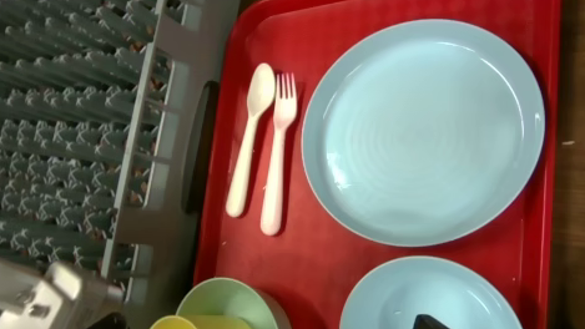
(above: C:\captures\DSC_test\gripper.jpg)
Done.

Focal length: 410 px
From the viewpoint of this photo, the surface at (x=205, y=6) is 17 in away.
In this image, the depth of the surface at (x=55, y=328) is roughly 7 in.
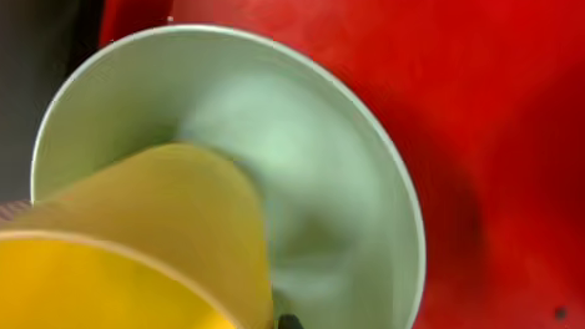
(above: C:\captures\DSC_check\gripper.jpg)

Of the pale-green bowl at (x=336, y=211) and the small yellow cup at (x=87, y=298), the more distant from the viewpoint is the pale-green bowl.
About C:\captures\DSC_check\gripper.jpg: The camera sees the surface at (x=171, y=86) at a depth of 5 in.
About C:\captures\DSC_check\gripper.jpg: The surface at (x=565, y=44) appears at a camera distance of 5 in.
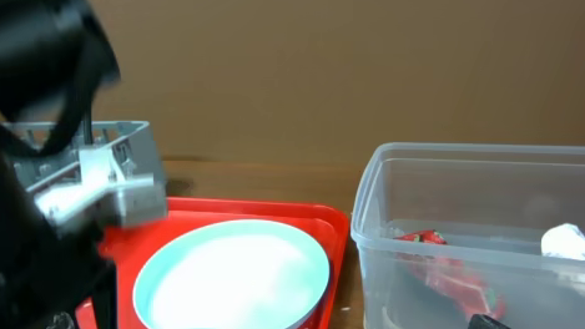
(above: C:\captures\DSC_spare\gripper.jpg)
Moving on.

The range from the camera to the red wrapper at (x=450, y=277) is 10 in.
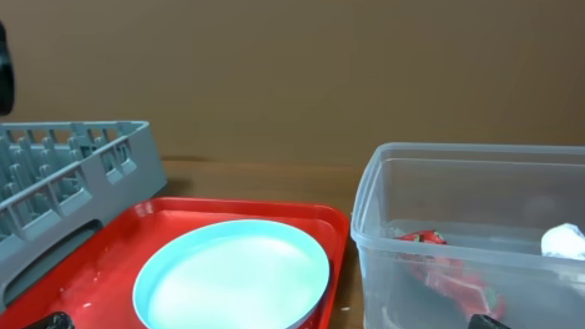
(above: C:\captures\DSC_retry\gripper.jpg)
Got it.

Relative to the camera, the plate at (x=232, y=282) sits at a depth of 15 in.
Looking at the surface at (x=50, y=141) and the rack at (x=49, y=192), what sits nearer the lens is the rack at (x=49, y=192).
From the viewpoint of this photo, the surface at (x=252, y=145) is 26 in away.
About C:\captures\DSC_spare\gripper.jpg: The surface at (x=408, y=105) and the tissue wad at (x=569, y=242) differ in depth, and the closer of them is the tissue wad at (x=569, y=242).
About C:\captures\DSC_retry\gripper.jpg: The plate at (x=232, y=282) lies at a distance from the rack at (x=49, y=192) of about 9 in.
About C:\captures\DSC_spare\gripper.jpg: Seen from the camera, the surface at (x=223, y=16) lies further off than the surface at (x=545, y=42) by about 4 in.
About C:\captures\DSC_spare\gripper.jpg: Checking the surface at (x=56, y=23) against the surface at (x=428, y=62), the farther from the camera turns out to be the surface at (x=428, y=62).
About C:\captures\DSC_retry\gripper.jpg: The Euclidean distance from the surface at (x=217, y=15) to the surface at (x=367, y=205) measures 16 in.
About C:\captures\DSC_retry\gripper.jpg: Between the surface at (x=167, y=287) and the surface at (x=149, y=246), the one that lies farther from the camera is the surface at (x=149, y=246).
